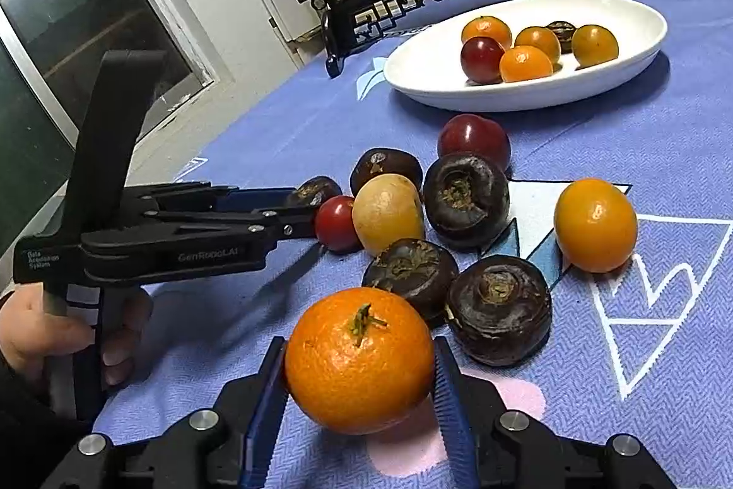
Question: Does the orange at (x=359, y=358) measure less than 4 inches from side to side?
Answer: Yes

Question: How far is the orange at (x=359, y=358) to the white oval plate at (x=422, y=67)?
Answer: 12.7 inches

Question: Hey, which is nearer the camera, the white oval plate or the orange at (x=359, y=358)?
Answer: The orange

